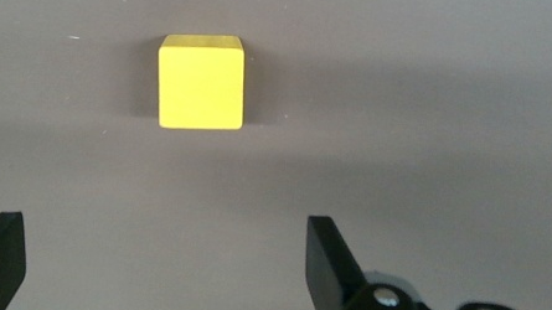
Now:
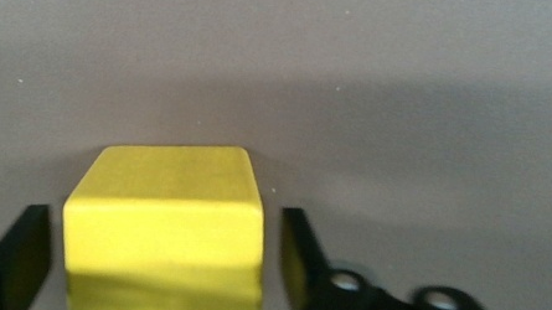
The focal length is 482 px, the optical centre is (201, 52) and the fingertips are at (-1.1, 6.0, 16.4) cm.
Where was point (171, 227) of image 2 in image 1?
[205, 58]
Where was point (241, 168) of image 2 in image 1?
[235, 41]
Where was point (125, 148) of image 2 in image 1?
[178, 35]
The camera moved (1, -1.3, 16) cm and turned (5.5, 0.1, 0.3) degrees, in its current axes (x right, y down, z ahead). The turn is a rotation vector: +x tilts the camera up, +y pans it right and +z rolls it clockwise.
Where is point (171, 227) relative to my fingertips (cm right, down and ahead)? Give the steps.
Same point in image 1: (205, 58)
Lens distortion: small
With the camera's turn undone = (205, 58) rotated by (-5.5, -0.1, -0.3) degrees = (204, 104)
Parallax in y = 104 − 227 = -123 px
Pixels from centre = 104 − 52 = 52 px
Depth = (focal length × move down − pixels from centre × move ahead) ÷ parallax = (482 × (-1.3) − 52 × 16) ÷ (-123) = (-626.6 − 832) ÷ (-123) = -1458.6 ÷ (-123) = 11.9 cm
Right of the camera = (x − centre x) × depth ÷ focal length = (171 − 201) × 11.9 ÷ 482 = -0.7 cm
Down from the camera = (y − centre y) × depth ÷ focal length = (227 − 52) × 11.9 ÷ 482 = 4.3 cm
From the fingertips = (right, down, depth) − fingertips = (-0.7, 4.3, 11.9) − (-1.1, 6.0, 16.4) = (0.4, -1.7, -4.5) cm
If I closed now, would that point be between the fingertips? no
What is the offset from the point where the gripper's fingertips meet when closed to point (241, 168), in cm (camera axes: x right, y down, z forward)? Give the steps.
Same point in image 1: (235, 41)
Lens distortion: small
With the camera's turn undone = (235, 41) rotated by (-5.5, -0.1, -0.3) degrees = (234, 87)
Parallax in y = 87 − 168 = -81 px
Pixels from centre = 87 − 52 = 35 px
Depth = (focal length × move down − pixels from centre × move ahead) ÷ parallax = (482 × (-1.3) − 35 × 16) ÷ (-81) = (-626.6 − 560) ÷ (-81) = -1186.6 ÷ (-81) = 14.6 cm
Right of the camera = (x − centre x) × depth ÷ focal length = (241 − 201) × 14.6 ÷ 482 = 1.2 cm
Down from the camera = (y − centre y) × depth ÷ focal length = (168 − 52) × 14.6 ÷ 482 = 3.5 cm
From the fingertips = (right, down, depth) − fingertips = (1.2, 3.5, 14.6) − (-1.1, 6.0, 16.4) = (2.3, -2.5, -1.8) cm
If I closed now, would that point be between the fingertips? no
